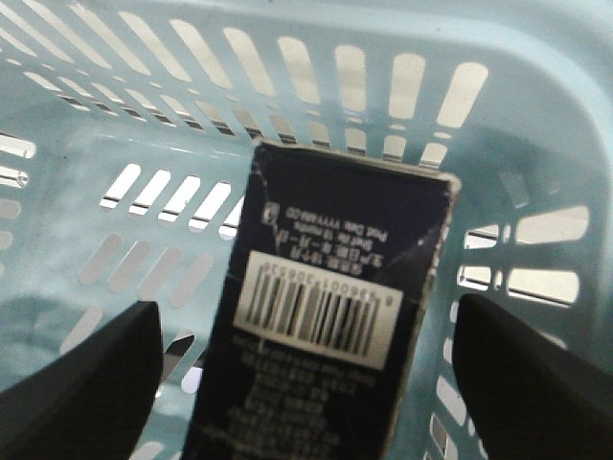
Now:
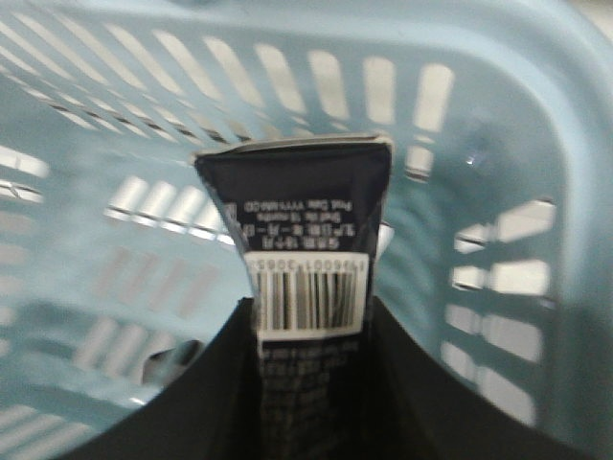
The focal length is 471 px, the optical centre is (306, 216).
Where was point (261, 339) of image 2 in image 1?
moved
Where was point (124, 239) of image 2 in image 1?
[115, 225]
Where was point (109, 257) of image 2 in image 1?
[100, 244]
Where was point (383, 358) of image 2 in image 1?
on the gripper
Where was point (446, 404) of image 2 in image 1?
on the gripper
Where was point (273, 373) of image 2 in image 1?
moved
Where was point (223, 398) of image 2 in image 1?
on the gripper
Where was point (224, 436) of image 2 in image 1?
on the gripper
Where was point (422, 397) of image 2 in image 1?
on the gripper
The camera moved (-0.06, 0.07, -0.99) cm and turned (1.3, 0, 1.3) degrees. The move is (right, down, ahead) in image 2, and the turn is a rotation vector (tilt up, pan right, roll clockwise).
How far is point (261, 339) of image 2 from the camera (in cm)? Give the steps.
In image 1: it moved, so can't triangulate
Depth by eye ≈ 8.8 cm
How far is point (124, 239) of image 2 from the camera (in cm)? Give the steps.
In image 1: (115, 225)
Lens distortion: small
Corrected for the turn = (115, 225) rotated by (-1.3, 0, -1.3) degrees = (115, 240)
Shift in x = 115 - 124 = -9 px, too small to triangulate
Depth by eye ≈ 28.5 cm
